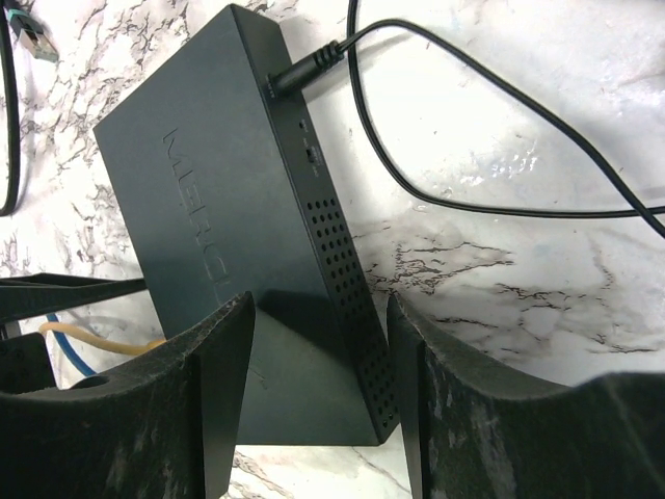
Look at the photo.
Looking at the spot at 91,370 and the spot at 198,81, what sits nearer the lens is the spot at 198,81.
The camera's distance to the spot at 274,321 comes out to 152 mm.
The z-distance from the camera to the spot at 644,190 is 103 mm.
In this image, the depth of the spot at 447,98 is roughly 126 mm.
